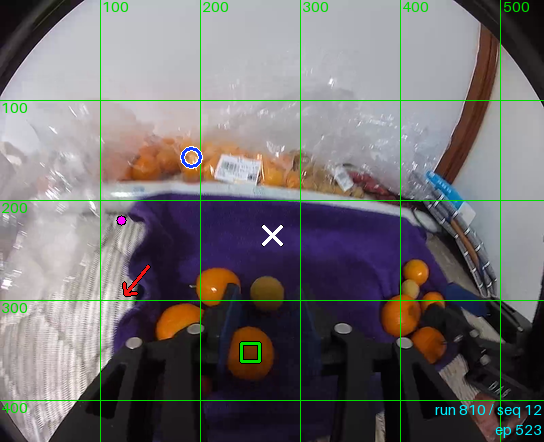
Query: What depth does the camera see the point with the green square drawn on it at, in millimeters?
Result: The scene depth at the point with the green square drawn on it is 114 millimetres.
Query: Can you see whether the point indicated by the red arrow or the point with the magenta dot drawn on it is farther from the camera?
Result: In terms of distance to the camera, between the point indicated by the red arrow and the point with the magenta dot drawn on it the larger belongs to the point with the magenta dot drawn on it.
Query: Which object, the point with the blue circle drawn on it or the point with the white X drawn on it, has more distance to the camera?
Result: Comparing the point with the white X drawn on it and the point with the blue circle drawn on it, the more distant object is the point with the blue circle drawn on it.
